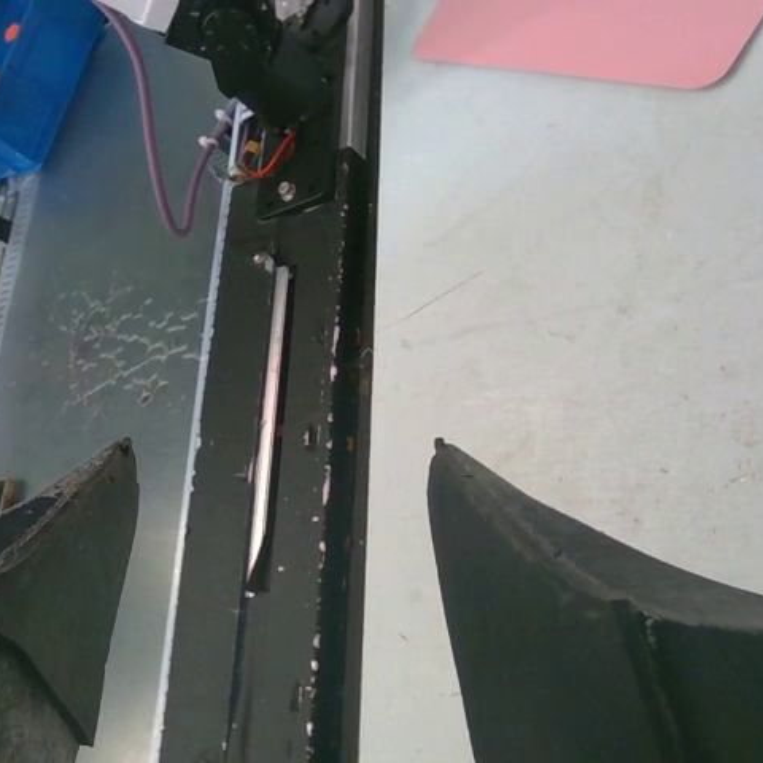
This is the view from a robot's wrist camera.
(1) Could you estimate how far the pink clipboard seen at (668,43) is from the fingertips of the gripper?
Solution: ~36.2 centimetres
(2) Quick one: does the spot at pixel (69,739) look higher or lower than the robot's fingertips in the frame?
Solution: lower
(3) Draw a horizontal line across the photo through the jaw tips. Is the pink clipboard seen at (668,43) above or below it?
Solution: above
